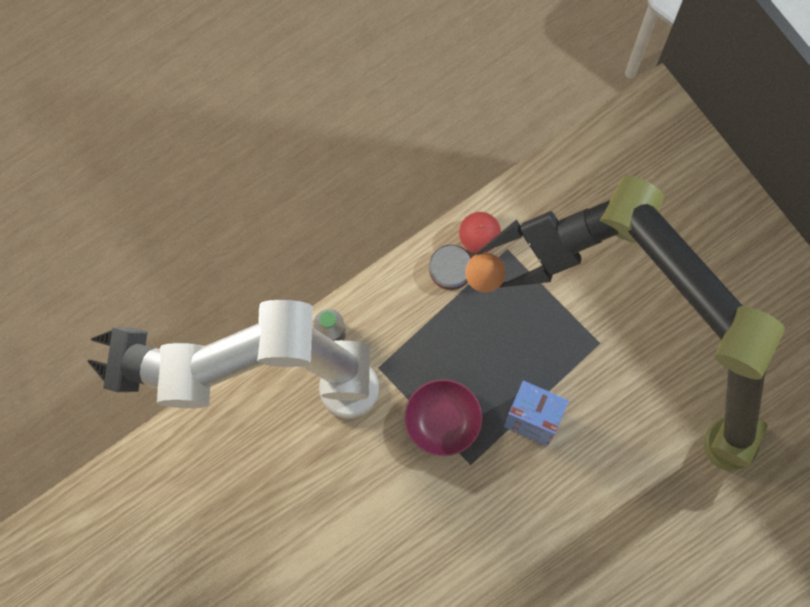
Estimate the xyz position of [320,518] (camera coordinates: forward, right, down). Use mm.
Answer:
(3122, -159, 404)

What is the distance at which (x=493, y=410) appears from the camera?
3.167 metres

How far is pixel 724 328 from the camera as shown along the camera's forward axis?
8.155ft

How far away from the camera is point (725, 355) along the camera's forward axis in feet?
8.038

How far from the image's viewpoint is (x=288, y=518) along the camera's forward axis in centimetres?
312.3

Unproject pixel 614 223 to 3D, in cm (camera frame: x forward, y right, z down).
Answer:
(268.1, 33.7, -12.8)

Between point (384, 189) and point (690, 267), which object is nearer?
point (690, 267)

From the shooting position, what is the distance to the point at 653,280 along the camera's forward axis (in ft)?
10.579

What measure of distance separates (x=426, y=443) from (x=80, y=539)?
671 millimetres

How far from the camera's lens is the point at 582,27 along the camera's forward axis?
13.884 ft

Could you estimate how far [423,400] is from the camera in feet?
10.363

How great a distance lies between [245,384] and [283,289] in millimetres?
918

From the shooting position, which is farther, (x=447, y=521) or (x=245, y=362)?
(x=447, y=521)

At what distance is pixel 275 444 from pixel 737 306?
1.025 meters

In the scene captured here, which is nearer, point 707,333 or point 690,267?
point 690,267

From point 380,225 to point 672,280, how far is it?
1605 mm

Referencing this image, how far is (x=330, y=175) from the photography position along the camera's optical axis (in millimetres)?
4145
